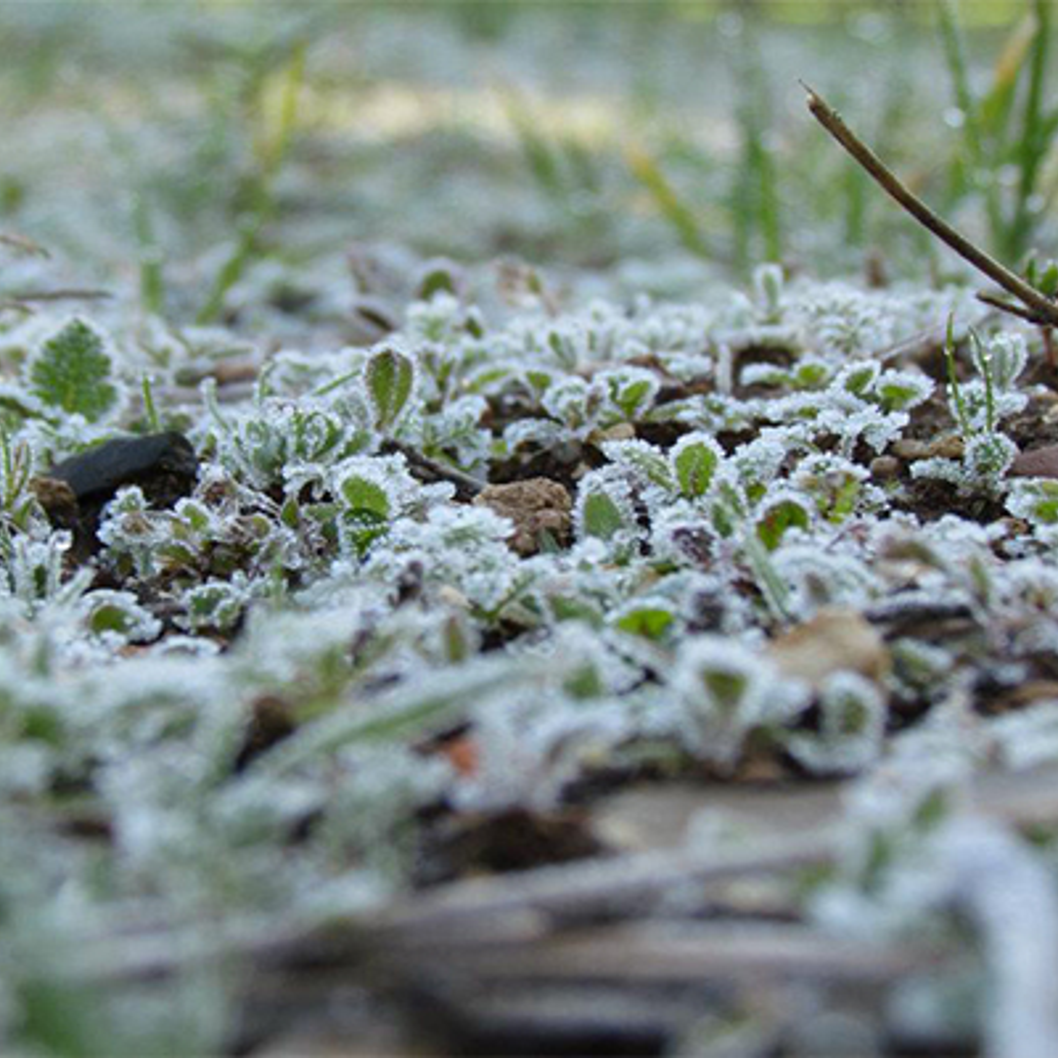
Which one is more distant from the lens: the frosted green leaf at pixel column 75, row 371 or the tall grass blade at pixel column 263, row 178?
tall grass blade
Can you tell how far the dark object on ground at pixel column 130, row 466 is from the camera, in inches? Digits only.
12.7
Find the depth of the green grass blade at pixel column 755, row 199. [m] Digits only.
0.514
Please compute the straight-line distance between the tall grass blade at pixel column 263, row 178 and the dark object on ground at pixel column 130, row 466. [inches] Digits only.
9.3
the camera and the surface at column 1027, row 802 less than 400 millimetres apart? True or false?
True.
